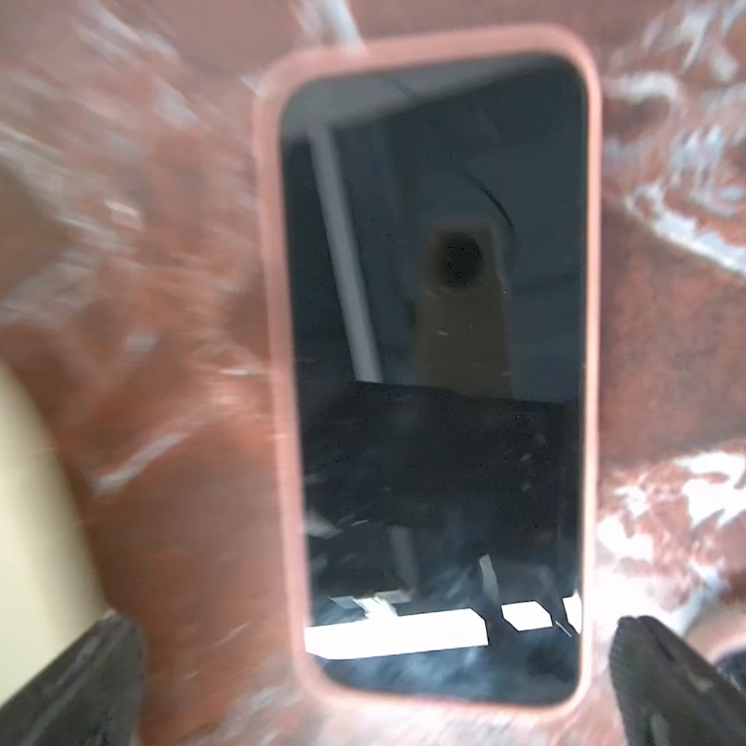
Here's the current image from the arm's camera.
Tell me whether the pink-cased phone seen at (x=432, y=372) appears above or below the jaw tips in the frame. Above
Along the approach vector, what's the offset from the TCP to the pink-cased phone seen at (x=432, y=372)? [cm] 4.9 cm
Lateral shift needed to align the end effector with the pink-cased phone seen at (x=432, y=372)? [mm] Right 13 mm
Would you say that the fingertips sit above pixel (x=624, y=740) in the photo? Yes
